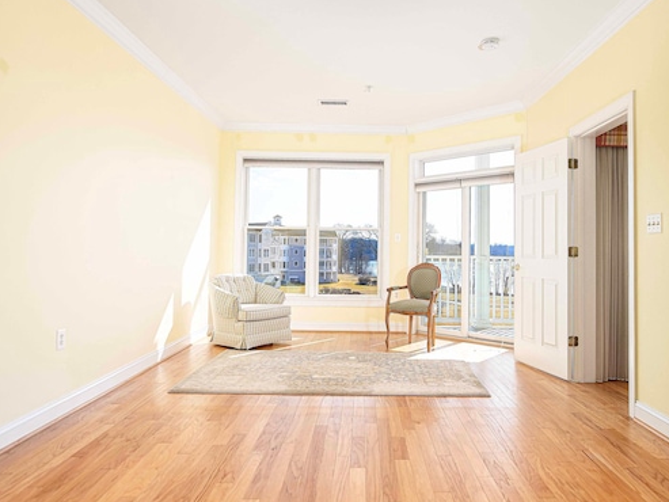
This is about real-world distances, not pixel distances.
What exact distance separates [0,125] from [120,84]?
127 cm

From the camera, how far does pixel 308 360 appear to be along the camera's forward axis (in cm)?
419

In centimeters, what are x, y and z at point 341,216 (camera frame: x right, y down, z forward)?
(11, -48, 592)

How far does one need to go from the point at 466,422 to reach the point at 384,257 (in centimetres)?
329

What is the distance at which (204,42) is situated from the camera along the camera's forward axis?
11.7 feet

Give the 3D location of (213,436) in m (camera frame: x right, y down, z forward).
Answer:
(-0.67, 1.04, 2.48)

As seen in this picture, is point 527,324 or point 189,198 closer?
point 527,324

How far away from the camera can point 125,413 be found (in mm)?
2883

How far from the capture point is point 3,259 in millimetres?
2407

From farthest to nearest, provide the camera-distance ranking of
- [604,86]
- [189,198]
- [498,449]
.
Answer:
[189,198], [604,86], [498,449]

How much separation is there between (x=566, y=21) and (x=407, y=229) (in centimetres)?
308

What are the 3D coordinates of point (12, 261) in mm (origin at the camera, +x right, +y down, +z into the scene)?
(-1727, 54, 2468)

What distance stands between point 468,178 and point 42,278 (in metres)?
4.25

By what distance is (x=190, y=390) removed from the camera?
3.30 metres

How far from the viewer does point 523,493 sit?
179 cm

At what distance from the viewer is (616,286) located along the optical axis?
3.63 meters

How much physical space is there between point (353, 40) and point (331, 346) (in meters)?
3.10

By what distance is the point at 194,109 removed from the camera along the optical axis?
4.96 meters

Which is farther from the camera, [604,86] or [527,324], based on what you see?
[527,324]

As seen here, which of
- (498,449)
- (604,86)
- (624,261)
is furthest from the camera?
(624,261)

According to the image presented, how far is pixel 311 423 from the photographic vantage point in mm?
2626

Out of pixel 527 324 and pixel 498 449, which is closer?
pixel 498 449

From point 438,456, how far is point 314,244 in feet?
13.2
